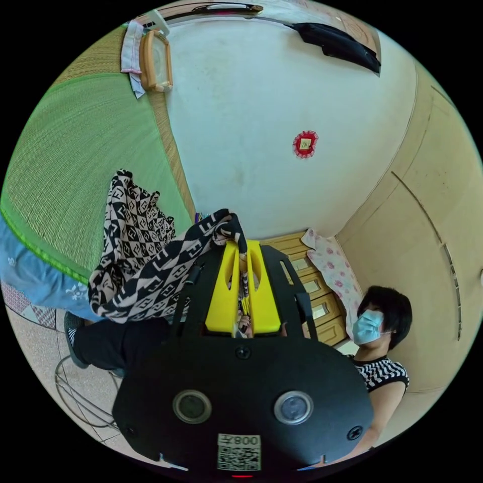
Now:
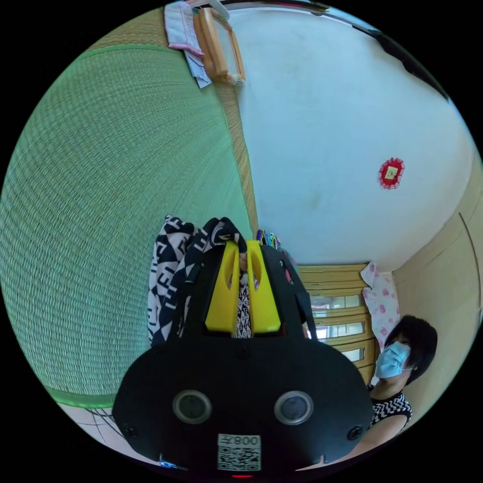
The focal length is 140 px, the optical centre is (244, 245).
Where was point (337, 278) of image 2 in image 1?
[281, 247]
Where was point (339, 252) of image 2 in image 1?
[276, 223]
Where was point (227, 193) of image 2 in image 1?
[157, 171]
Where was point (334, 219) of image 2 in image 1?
[261, 191]
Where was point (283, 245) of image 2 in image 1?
hidden
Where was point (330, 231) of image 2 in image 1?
[261, 203]
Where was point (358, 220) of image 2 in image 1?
[284, 189]
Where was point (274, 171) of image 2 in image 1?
[200, 156]
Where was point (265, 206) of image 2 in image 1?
[197, 189]
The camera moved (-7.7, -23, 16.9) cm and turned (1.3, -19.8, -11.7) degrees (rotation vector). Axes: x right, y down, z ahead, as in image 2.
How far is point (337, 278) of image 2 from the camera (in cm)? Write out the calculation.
Same point in image 1: (281, 247)
Lens distortion: too large to triangulate
Depth by eye: about 194.9 cm
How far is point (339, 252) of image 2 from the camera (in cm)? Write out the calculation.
Same point in image 1: (276, 223)
Lens distortion: too large to triangulate
Depth by eye: about 180.1 cm
